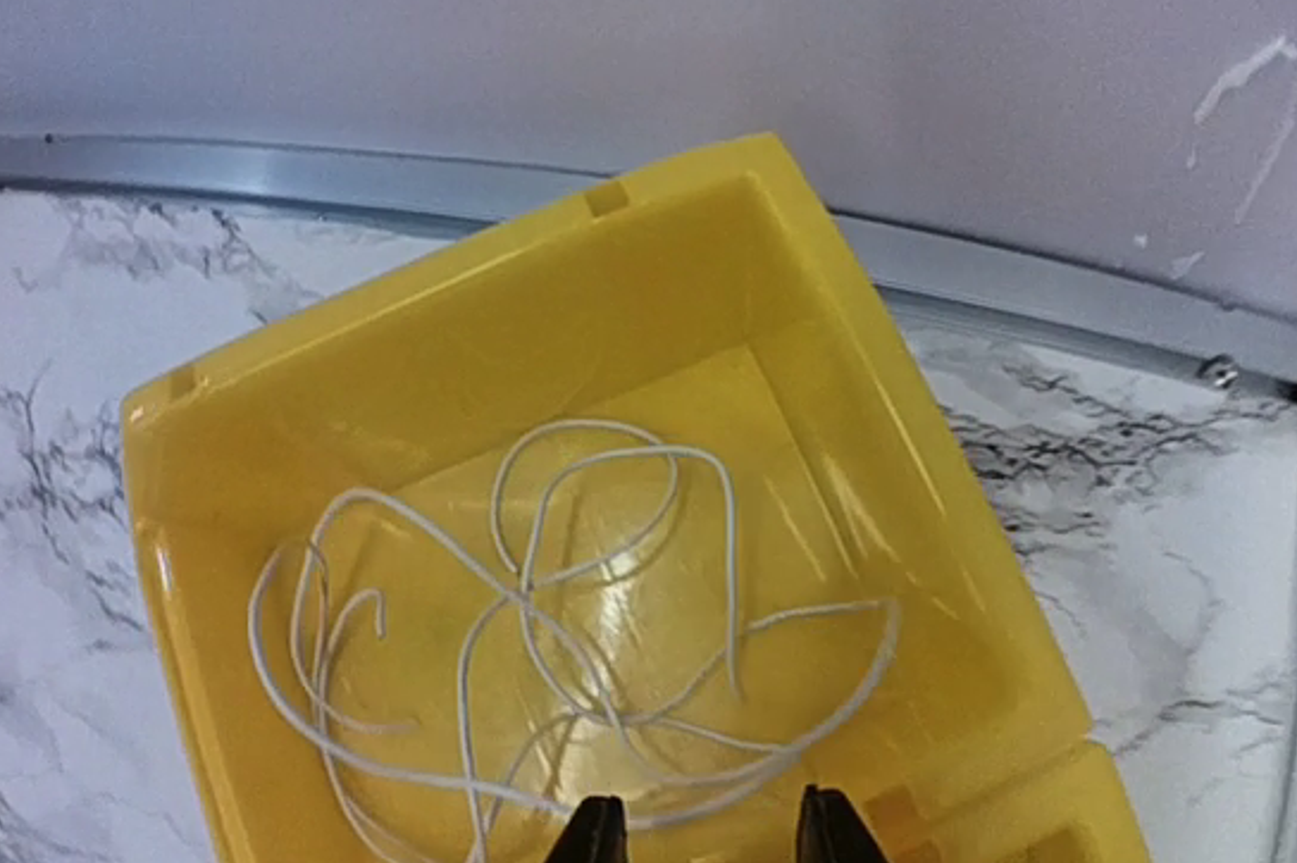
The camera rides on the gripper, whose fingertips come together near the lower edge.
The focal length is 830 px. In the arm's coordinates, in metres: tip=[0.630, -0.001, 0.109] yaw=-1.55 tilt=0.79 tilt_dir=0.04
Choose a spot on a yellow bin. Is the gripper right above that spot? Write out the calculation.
Yellow bin: pixel (690, 299)
Where the gripper would land: (721, 766)
Offset right in the picture ≈ -0.005 m
Offset up in the picture ≈ 0.100 m
Picture right, in the arm's axes = (cos(yaw), sin(yaw)) = (cos(-1.55), sin(-1.55)) = (0.021, -1.000)
Picture up, in the arm's axes = (-sin(yaw), cos(yaw)) = (1.000, 0.021)
Move = offset right × picture right + offset up × picture up = -0.005 × (0.021, -1.000) + 0.100 × (1.000, 0.021) = (0.100, 0.007) m
Goal = tip + move = (0.630, -0.001) + (0.100, 0.007) = (0.730, 0.006) m
Length of the move = √(0.100² + 0.007²) = 0.100 m
Lined up (within 0.02 m)? 0.100 ≥ 0.02, so no
